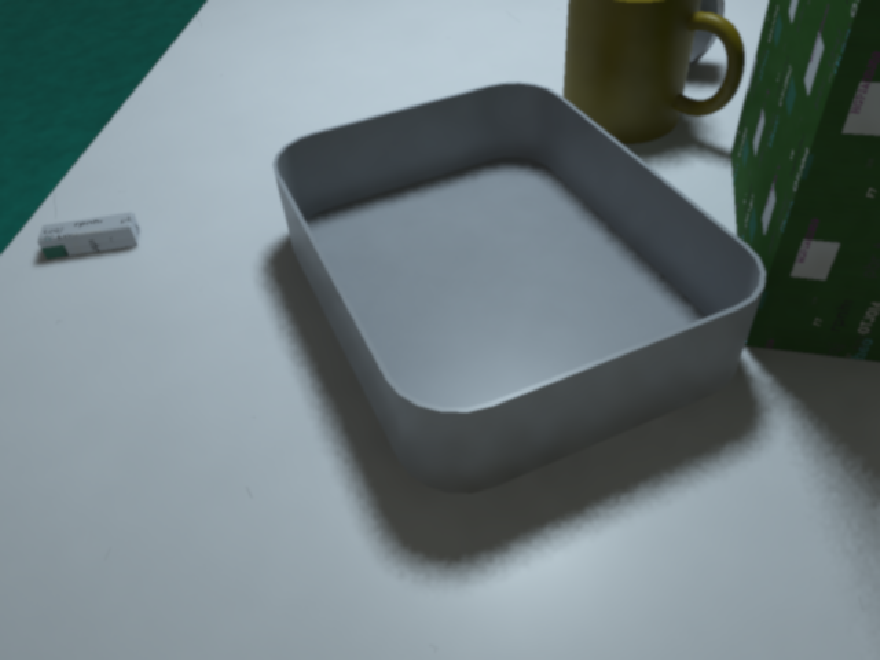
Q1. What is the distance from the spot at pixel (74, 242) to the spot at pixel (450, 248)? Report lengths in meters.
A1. 0.210 metres.

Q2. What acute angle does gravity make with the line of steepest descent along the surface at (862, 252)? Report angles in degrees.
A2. 0 deg.

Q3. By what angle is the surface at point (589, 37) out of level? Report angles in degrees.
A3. 90 deg.

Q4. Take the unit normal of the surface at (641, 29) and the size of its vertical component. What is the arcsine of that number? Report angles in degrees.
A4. 0 deg.

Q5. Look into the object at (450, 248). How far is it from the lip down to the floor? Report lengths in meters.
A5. 0.049 metres.

